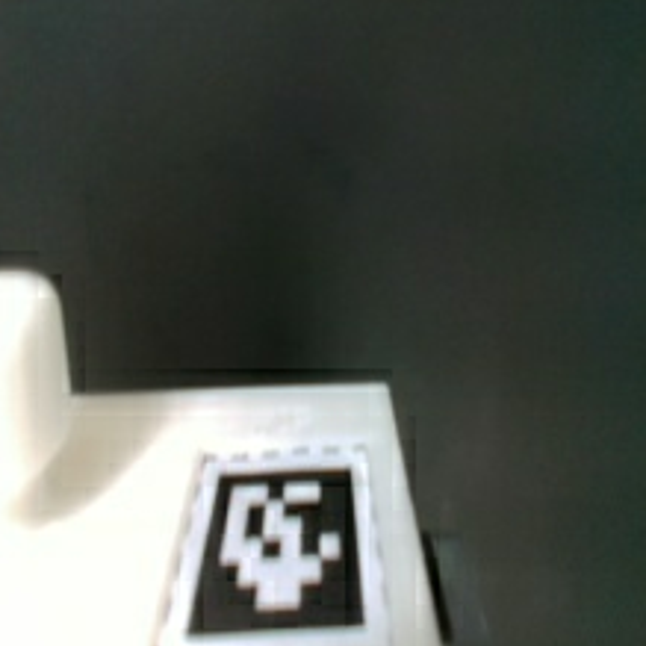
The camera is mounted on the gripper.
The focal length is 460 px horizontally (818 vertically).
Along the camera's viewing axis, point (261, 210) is 127 millimetres out.
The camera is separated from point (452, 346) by 137 millimetres.
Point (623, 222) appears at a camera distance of 132 millimetres.
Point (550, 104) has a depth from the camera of 125 millimetres.
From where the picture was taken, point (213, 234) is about 128 millimetres away.
